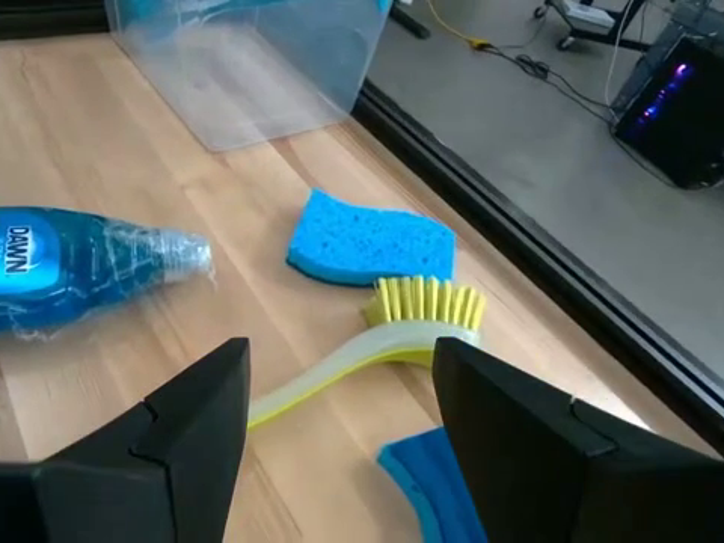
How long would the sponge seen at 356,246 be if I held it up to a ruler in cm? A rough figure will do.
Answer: approx. 10 centimetres
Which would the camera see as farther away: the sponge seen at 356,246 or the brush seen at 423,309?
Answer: the sponge
